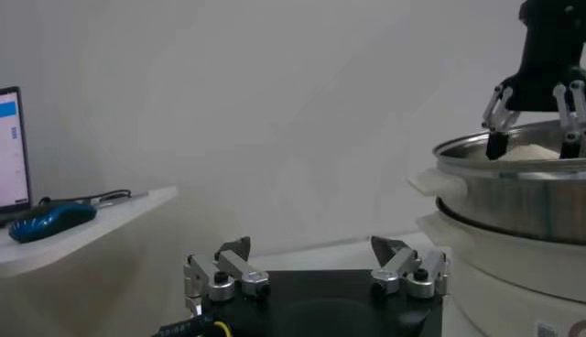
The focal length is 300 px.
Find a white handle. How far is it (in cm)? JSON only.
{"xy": [436, 184], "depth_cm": 34.4}
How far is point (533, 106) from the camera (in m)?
0.330
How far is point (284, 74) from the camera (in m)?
0.657
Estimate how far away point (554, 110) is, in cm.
31.8
